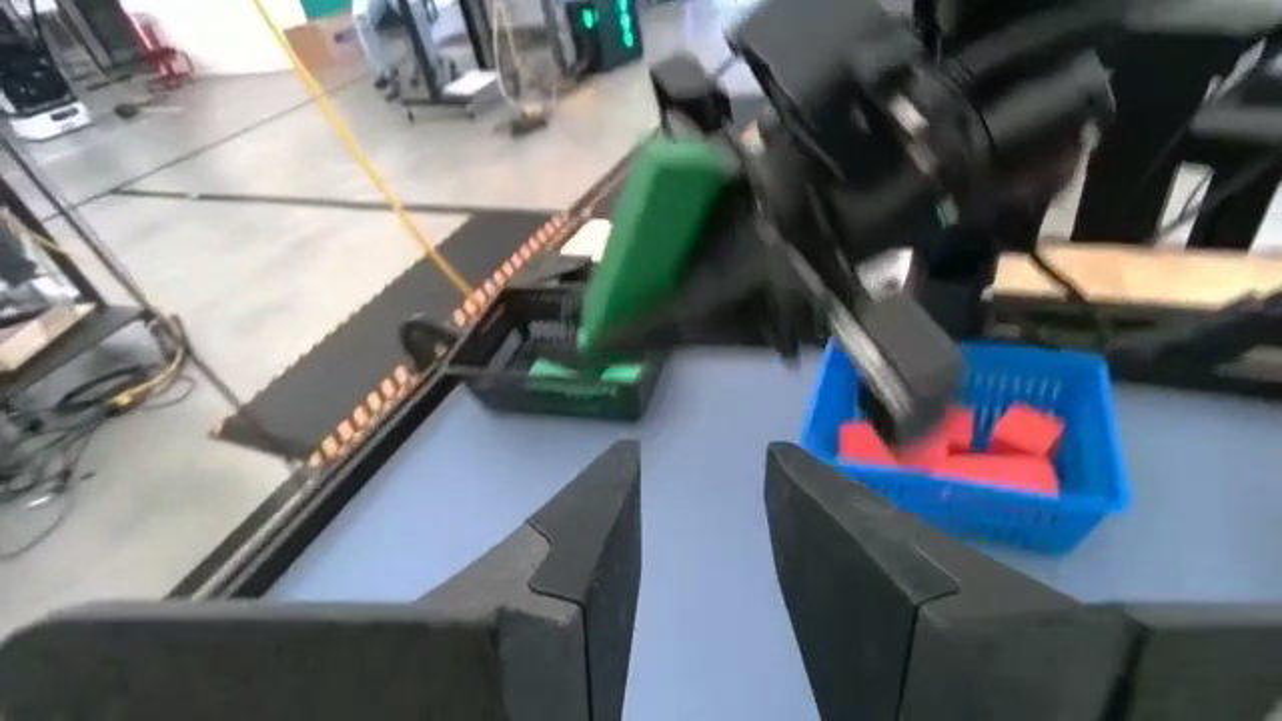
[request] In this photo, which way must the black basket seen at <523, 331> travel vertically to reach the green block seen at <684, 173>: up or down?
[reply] Up
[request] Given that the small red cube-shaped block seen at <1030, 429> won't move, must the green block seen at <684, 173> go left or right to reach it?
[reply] Right
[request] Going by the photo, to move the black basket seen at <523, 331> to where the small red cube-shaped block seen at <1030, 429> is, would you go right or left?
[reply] Right
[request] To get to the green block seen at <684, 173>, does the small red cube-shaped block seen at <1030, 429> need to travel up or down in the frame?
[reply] Up
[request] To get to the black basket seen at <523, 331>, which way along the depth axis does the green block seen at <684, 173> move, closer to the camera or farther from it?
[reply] Farther
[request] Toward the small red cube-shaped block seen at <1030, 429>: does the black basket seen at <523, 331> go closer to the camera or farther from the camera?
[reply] Closer
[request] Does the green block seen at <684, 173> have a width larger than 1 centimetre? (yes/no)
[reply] Yes
